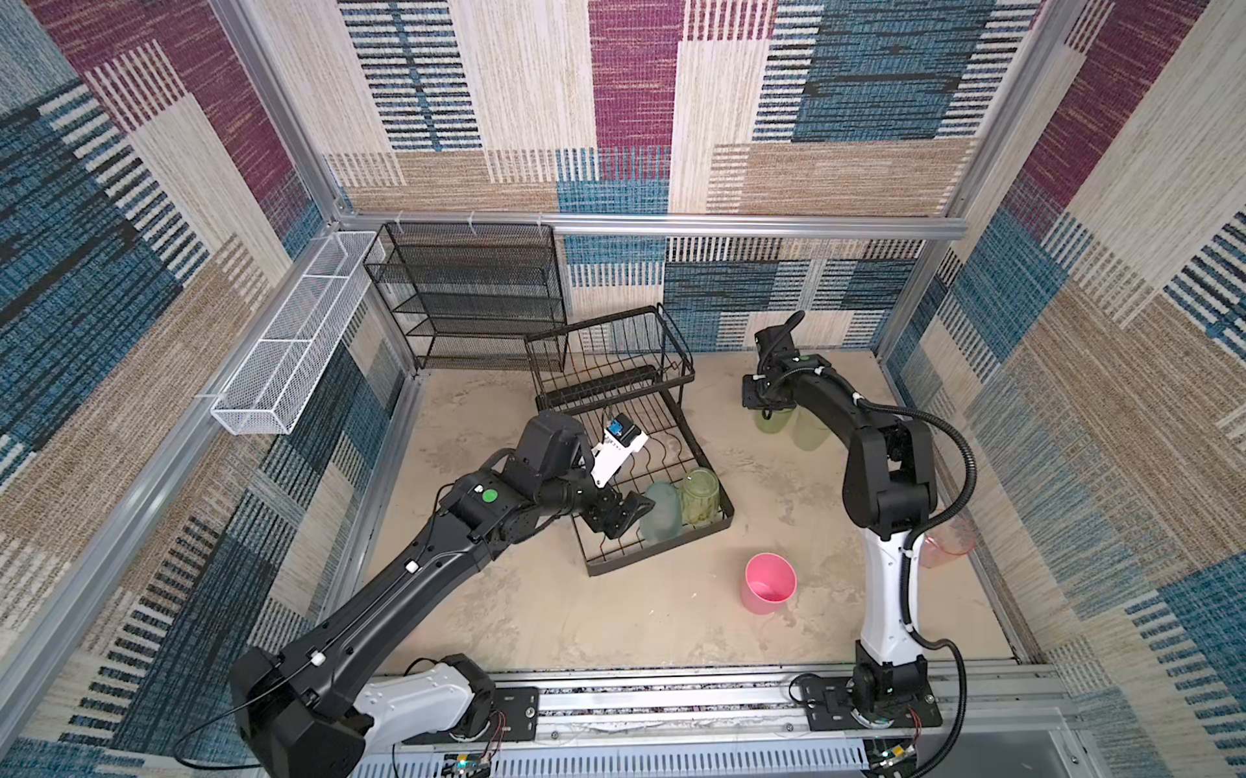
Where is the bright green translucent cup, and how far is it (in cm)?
(700, 485), 89.1 cm
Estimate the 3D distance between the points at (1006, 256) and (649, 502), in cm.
76.4
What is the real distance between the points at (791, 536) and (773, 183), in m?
0.674
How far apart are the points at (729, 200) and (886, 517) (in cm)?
66.3
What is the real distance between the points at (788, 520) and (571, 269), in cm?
69.2
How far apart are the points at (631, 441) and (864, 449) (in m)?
0.283
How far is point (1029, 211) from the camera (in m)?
0.807
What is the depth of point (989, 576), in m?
0.930
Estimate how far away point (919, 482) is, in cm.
60.0
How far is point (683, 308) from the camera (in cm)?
117.7
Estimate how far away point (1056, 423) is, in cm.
76.7
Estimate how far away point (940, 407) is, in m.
1.060
